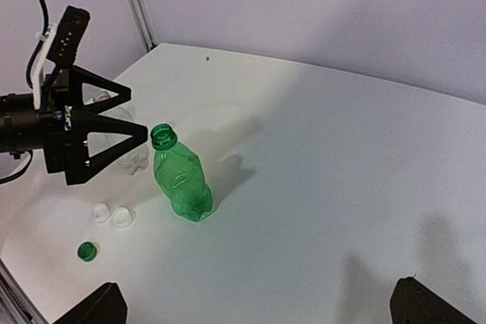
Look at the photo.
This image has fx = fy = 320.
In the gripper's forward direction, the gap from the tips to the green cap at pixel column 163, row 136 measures 27.0 cm.
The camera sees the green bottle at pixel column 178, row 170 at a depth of 38.7 cm.
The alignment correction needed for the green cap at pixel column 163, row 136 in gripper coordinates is 10.5 cm to the left and 6.4 cm down.
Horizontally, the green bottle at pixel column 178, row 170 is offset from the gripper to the left.
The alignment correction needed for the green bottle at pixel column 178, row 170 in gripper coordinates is 9.2 cm to the left and 11.0 cm down.
